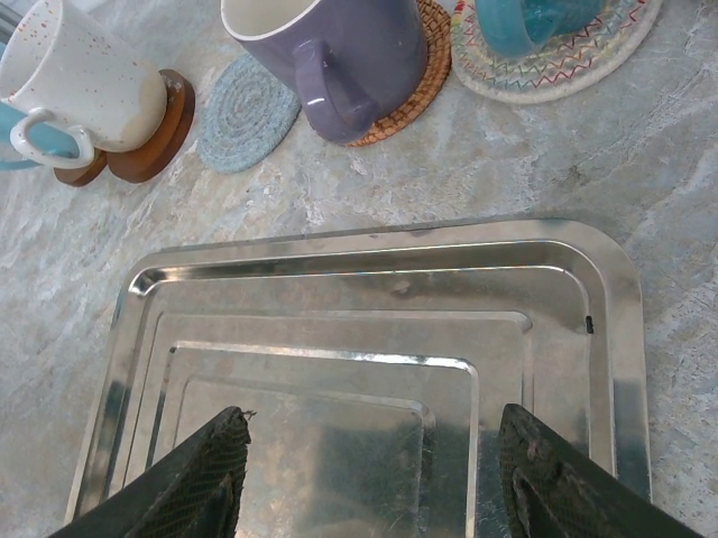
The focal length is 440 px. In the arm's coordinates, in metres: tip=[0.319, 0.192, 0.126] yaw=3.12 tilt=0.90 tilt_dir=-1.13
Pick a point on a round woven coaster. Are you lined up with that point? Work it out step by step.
Round woven coaster: pixel (438, 21)
Going straight down, the gripper lands at: (504, 423)
Offset right in the picture ≈ -0.013 m
Offset up in the picture ≈ 0.227 m
Picture right, in the arm's axes = (cos(yaw), sin(yaw)) = (cos(3.12), sin(3.12)) = (-1.000, 0.022)
Picture up, in the arm's axes = (-sin(yaw), cos(yaw)) = (-0.022, -1.000)
Move = offset right · picture right + offset up · picture up = -0.013 · (-1.000, 0.022) + 0.227 · (-0.022, -1.000) = (0.008, -0.227) m
Target = tip + move = (0.319, 0.192) + (0.008, -0.227) = (0.327, -0.035) m
Distance to move = √(0.008² + (-0.227)²) = 0.227 m
Lined up (within 0.02 m)? 0.227 ≥ 0.02, so no
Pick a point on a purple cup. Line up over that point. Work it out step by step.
Purple cup: pixel (350, 55)
Going straight down, the gripper lands at: (504, 423)
Offset right in the picture ≈ -0.040 m
Offset up in the picture ≈ 0.167 m
Picture right, in the arm's axes = (cos(yaw), sin(yaw)) = (cos(3.12), sin(3.12)) = (-1.000, 0.022)
Picture up, in the arm's axes = (-sin(yaw), cos(yaw)) = (-0.022, -1.000)
Move = offset right · picture right + offset up · picture up = -0.040 · (-1.000, 0.022) + 0.167 · (-0.022, -1.000) = (0.036, -0.168) m
Target = tip + move = (0.319, 0.192) + (0.036, -0.168) = (0.355, 0.024) m
Distance to move = √(0.036² + (-0.168)²) = 0.172 m
Lined up before moving (within 0.02 m)? 0.172 ≥ 0.02, so no
